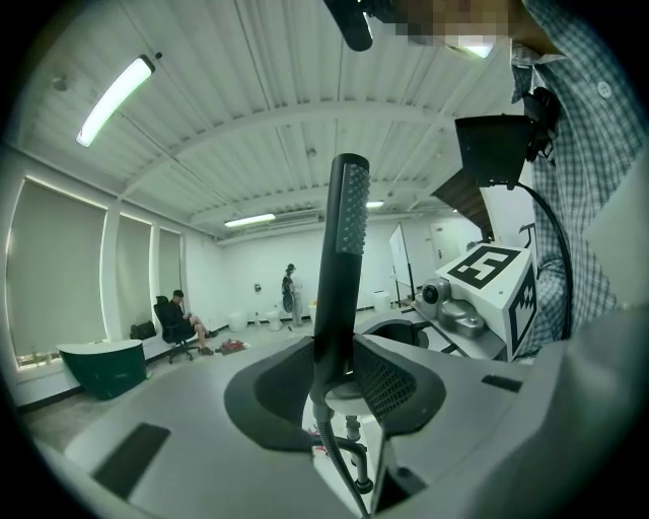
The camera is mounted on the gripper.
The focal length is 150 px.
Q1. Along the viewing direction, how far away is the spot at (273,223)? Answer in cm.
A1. 404.2 cm

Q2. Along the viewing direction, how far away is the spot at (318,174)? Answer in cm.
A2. 269.6 cm

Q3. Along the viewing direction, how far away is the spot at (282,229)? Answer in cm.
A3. 420.7 cm

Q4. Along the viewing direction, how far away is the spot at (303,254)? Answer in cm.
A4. 458.2 cm

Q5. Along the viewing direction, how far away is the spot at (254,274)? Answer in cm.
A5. 448.9 cm

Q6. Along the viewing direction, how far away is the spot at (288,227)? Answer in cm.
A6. 420.4 cm

